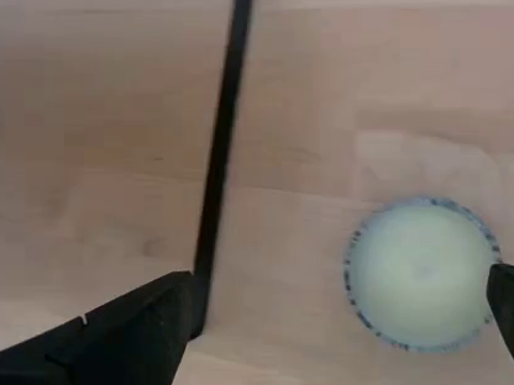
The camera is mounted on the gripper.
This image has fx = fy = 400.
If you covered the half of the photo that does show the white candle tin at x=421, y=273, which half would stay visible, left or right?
left
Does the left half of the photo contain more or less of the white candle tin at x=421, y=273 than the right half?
less
